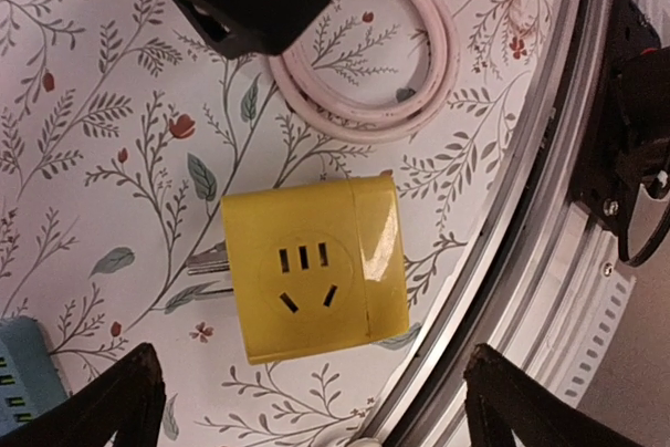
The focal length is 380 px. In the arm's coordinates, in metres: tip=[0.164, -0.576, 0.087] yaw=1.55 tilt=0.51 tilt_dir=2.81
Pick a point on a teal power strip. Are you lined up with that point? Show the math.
Teal power strip: pixel (12, 384)
Spot straight below the gripper: (301, 339)
Gap right in the image ≈ -0.137 m
Gap up in the image ≈ -0.046 m
Image right, in the arm's axes = (cos(yaw), sin(yaw)) = (cos(1.55), sin(1.55)) = (0.021, 1.000)
Image up, in the arm's axes = (-sin(yaw), cos(yaw)) = (-1.000, 0.021)
Move = gap right × image right + gap up × image up = -0.137 × (0.021, 1.000) + (-0.046) × (-1.000, 0.021) = (0.043, -0.138) m
New position = tip + move = (0.164, -0.576) + (0.043, -0.138) = (0.207, -0.714) m
Distance to move = √(0.043² + (-0.138)²) = 0.145 m
Lined up (within 0.02 m)? 0.145 ≥ 0.02, so no
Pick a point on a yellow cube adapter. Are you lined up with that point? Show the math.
Yellow cube adapter: pixel (317, 259)
Spot straight below the gripper: (301, 339)
Gap right in the image ≈ 0.005 m
Gap up in the image ≈ 0.028 m
Image right, in the arm's axes = (cos(yaw), sin(yaw)) = (cos(1.55), sin(1.55)) = (0.021, 1.000)
Image up, in the arm's axes = (-sin(yaw), cos(yaw)) = (-1.000, 0.021)
Move = gap right × image right + gap up × image up = 0.005 × (0.021, 1.000) + 0.028 × (-1.000, 0.021) = (-0.028, 0.006) m
New position = tip + move = (0.164, -0.576) + (-0.028, 0.006) = (0.136, -0.570) m
Distance to move = √((-0.028)² + 0.006²) = 0.029 m
Lined up (within 0.02 m)? 0.029 ≥ 0.02, so no
